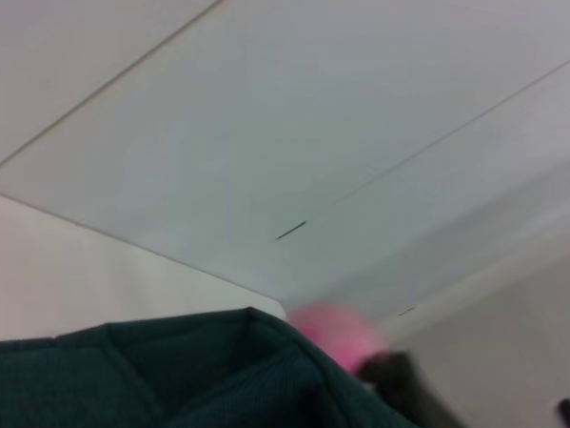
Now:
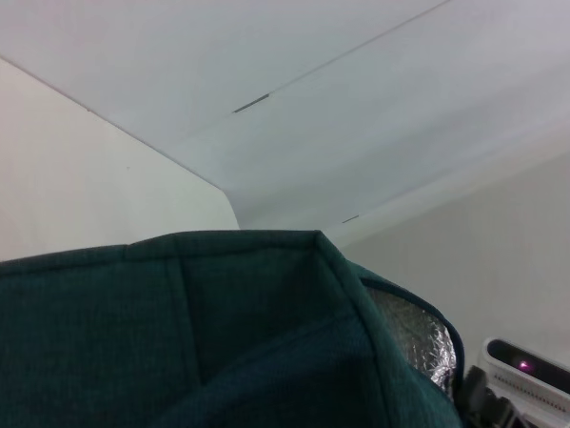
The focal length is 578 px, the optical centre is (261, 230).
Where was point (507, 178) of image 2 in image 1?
[560, 260]
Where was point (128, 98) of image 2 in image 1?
[189, 239]
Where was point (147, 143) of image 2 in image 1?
[206, 269]
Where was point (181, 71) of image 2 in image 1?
[229, 216]
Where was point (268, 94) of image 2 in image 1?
[305, 221]
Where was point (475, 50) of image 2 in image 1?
[485, 165]
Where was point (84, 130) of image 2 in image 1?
[154, 269]
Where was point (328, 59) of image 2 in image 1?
[352, 190]
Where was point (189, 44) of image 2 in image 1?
[233, 196]
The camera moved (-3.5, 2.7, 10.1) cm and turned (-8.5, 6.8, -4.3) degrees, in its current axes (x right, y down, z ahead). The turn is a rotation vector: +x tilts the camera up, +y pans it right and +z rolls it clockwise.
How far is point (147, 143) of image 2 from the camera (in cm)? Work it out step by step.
Same point in image 1: (206, 269)
Lens distortion: small
With the camera's turn undone = (206, 269) rotated by (8.5, -6.8, 4.3) degrees = (136, 176)
Parallax in y = 176 - 143 = 33 px
Pixels from centre = 176 - 230 = -54 px
Depth = (focal length * move down - pixels from centre * move ahead) / parallax = (578 * 2.7 - (-54) * 10.1) / 33 = (1560.6 - (-545.4)) / 33 = 2106 / 33 = 63.8 cm
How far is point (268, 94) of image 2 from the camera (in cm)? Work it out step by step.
Same point in image 1: (305, 221)
Lens distortion: small
With the camera's turn undone = (305, 221) rotated by (8.5, -6.8, 4.3) degrees = (240, 135)
Parallax in y = 135 - 94 = 41 px
Pixels from centre = 135 - 230 = -95 px
Depth = (focal length * move down - pixels from centre * move ahead) / parallax = (578 * 2.7 - (-95) * 10.1) / 41 = (1560.6 - (-959.5)) / 41 = 2520.1 / 41 = 61.5 cm
